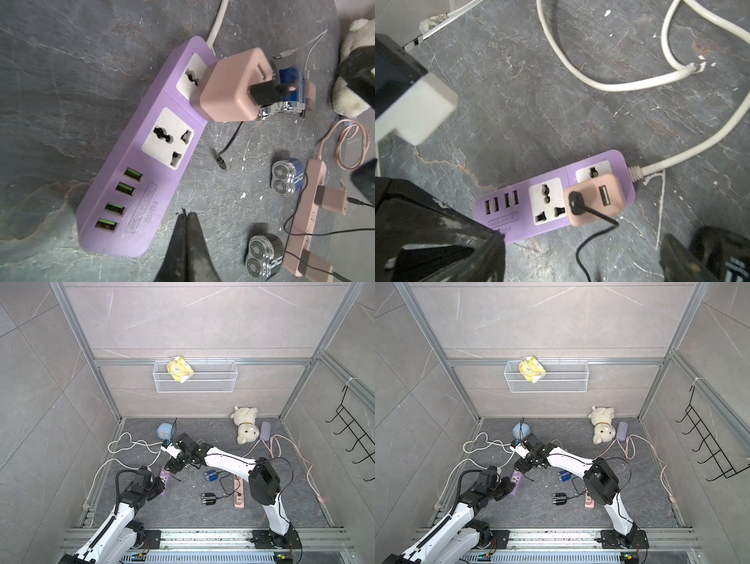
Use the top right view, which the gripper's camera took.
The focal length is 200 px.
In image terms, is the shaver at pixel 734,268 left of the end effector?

no

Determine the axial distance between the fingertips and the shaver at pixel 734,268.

3cm

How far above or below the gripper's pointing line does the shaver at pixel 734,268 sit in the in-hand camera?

6cm down

